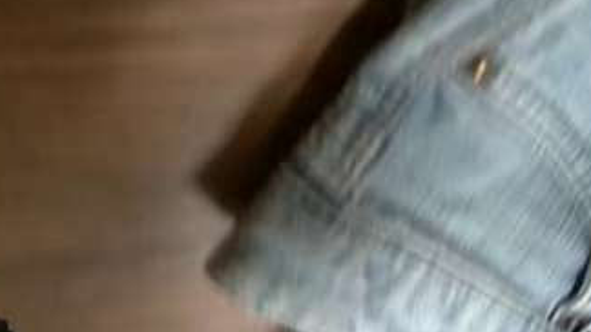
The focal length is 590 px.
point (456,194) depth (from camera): 0.183 m.
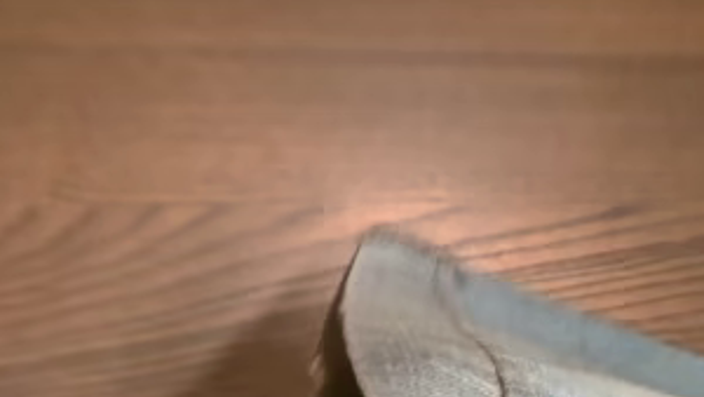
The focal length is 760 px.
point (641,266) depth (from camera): 0.432 m.
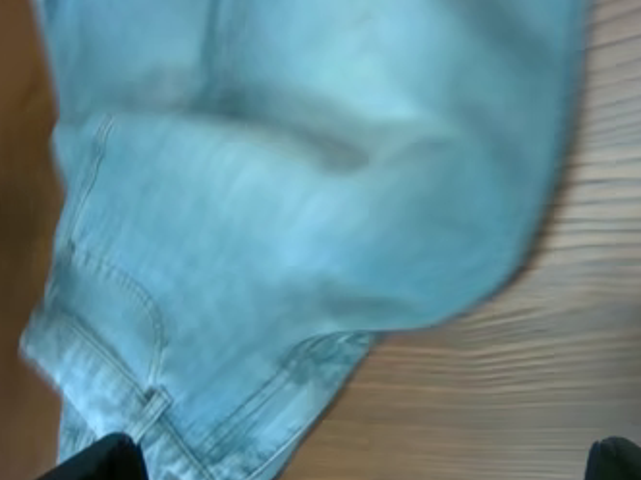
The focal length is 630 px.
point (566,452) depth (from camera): 0.295 m.
